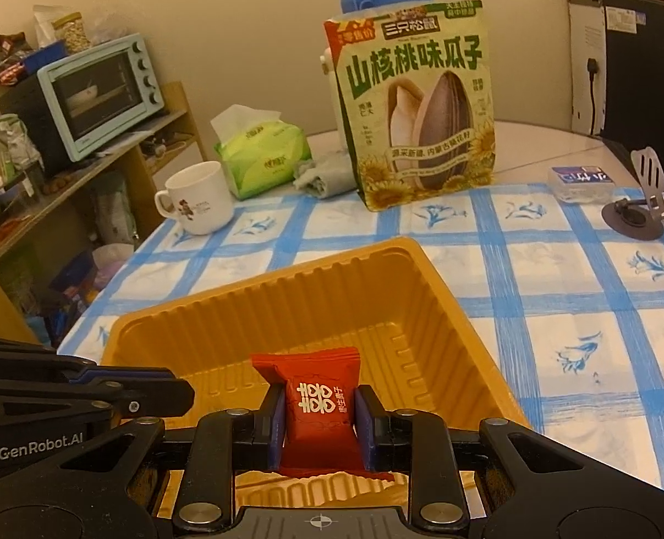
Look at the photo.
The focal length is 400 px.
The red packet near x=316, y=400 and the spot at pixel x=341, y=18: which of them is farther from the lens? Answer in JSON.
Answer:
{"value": "spot at pixel x=341, y=18"}
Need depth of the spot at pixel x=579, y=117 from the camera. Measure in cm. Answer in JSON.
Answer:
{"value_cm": 91.3}
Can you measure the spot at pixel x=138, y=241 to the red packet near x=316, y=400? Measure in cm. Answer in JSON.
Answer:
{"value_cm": 116.6}
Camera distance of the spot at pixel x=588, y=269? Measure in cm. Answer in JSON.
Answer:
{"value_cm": 36.0}
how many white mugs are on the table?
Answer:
there's one white mug on the table.
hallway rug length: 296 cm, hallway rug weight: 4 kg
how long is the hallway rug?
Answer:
the hallway rug is 296 cm long.
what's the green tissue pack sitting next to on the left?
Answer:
it's next to a white mug.
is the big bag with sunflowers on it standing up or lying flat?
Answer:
it's standing upright.
